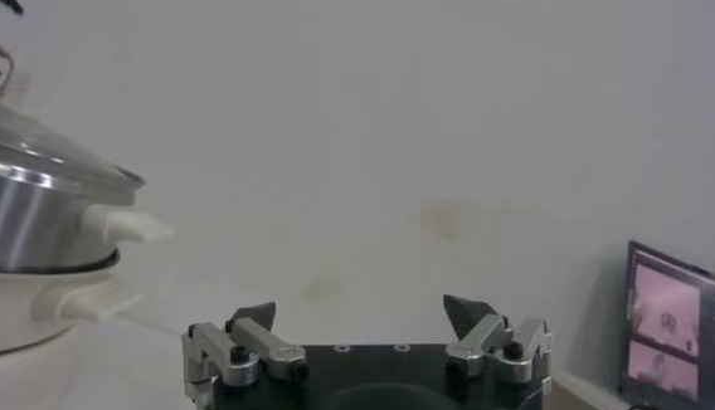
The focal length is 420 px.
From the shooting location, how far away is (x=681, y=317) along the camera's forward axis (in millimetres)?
709

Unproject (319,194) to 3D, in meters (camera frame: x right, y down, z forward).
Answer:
(-0.062, -0.017, 0.661)

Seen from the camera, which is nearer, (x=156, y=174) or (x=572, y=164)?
(x=156, y=174)

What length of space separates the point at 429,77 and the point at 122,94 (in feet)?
1.587

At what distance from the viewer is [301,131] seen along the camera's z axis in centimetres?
65.8

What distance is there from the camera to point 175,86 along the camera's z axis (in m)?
0.636

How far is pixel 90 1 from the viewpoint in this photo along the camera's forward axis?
0.616m

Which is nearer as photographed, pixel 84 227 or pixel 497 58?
pixel 84 227

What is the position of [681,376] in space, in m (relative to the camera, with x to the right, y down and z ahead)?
(0.520, 0.276, 0.674)

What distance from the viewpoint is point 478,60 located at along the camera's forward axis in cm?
69.6

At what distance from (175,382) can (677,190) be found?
878 mm

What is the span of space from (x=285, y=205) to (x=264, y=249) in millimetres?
76

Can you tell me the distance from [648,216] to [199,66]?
81.6 cm

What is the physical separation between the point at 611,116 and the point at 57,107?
90.5 cm

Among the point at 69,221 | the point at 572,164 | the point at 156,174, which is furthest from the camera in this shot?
the point at 572,164

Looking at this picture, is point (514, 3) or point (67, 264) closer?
point (67, 264)

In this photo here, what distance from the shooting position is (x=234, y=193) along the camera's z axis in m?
0.647

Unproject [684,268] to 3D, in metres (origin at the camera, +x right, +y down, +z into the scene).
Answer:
(0.572, 0.112, 0.739)

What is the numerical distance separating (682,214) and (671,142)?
132mm

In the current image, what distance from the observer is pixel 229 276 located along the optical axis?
0.640 metres

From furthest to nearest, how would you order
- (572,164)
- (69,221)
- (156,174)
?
(572,164) > (156,174) > (69,221)

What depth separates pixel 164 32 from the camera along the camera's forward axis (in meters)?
0.635

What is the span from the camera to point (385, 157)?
676 millimetres
